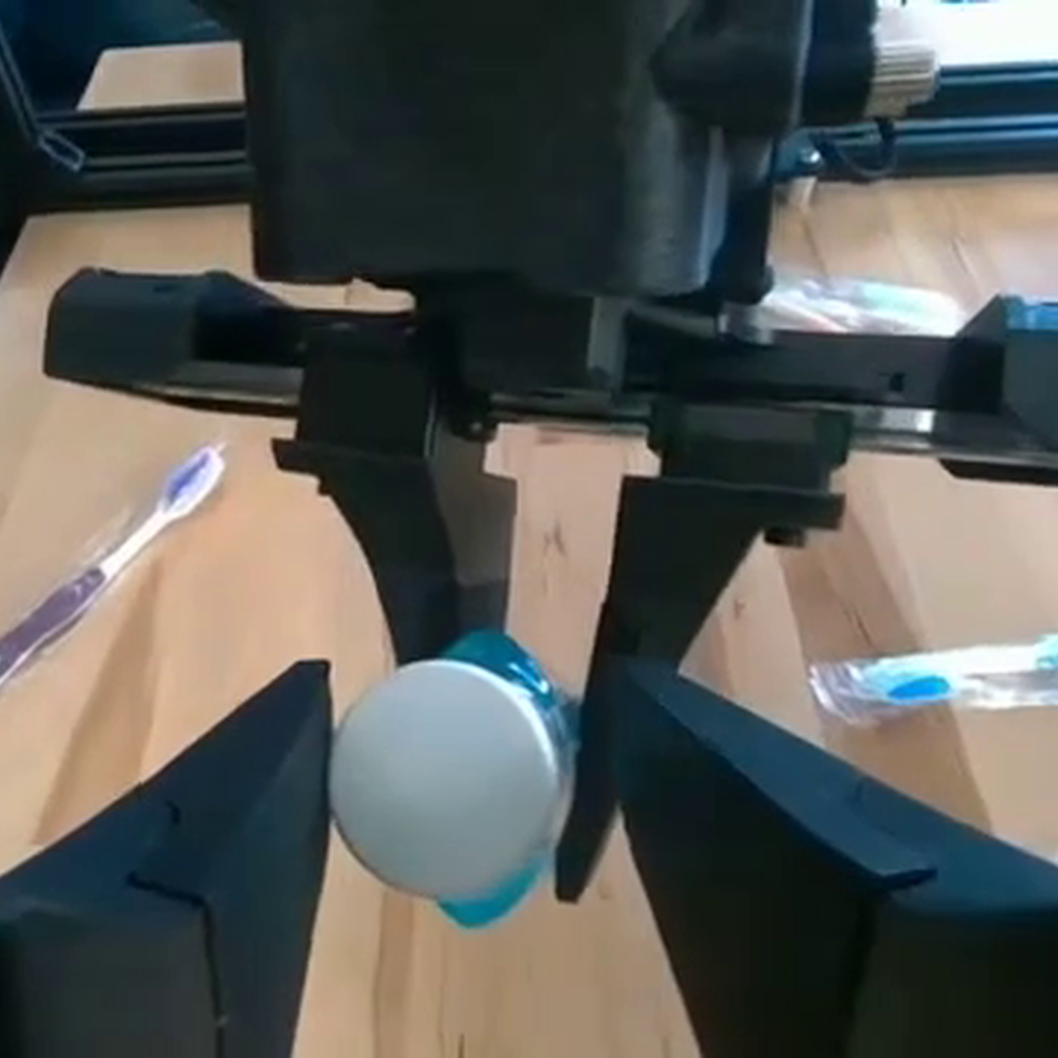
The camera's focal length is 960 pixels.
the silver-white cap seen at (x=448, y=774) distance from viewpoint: 0.088 m
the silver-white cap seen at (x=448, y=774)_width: 0.022 m
